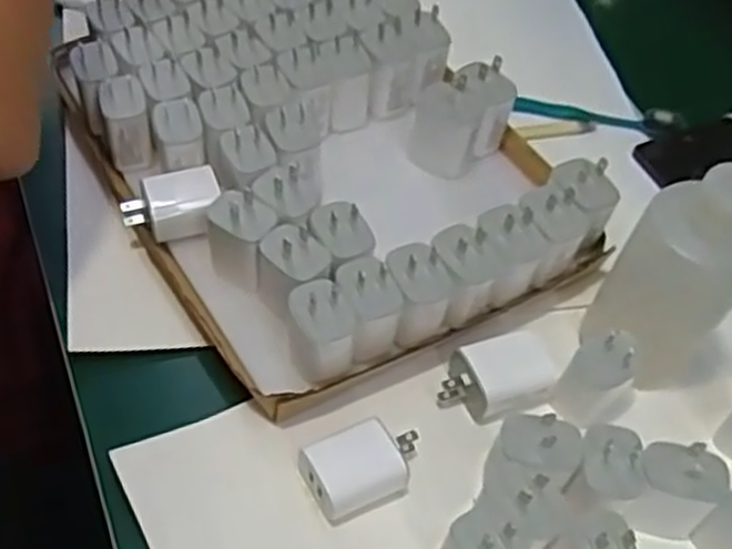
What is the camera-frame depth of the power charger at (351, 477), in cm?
46.5
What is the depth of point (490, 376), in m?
0.483
